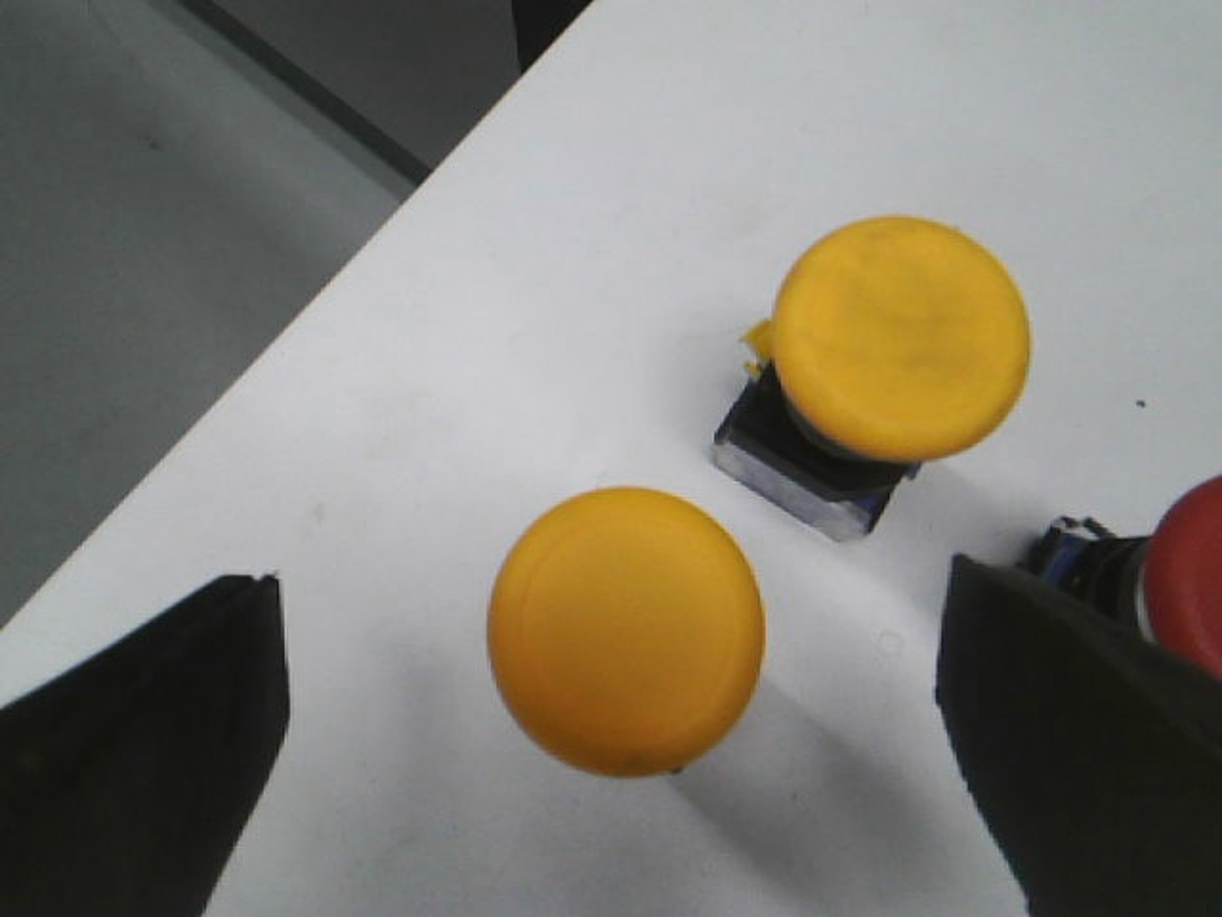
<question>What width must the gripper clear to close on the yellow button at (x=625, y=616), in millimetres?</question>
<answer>37 millimetres</answer>
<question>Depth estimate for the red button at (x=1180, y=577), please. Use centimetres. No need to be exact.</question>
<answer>13 centimetres</answer>
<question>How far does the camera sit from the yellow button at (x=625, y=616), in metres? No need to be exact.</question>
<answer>0.13 metres</answer>
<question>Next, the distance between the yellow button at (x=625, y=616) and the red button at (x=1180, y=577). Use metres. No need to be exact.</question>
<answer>0.08 metres</answer>
